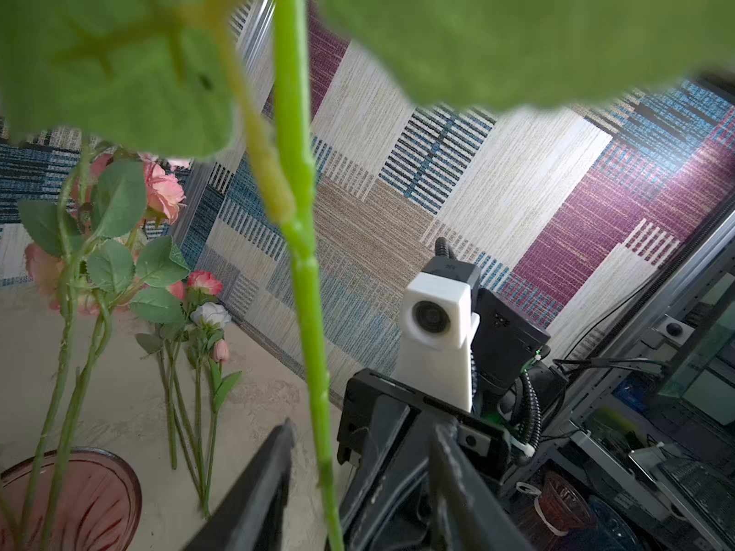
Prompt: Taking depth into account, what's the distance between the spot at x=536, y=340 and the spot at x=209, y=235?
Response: Roughly 0.859m.

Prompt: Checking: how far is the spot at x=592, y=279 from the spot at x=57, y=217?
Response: Roughly 0.816m in a straight line.

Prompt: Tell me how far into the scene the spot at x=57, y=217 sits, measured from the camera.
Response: It's about 0.183m away.

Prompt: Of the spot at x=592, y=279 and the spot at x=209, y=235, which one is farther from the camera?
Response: That would be the spot at x=209, y=235.

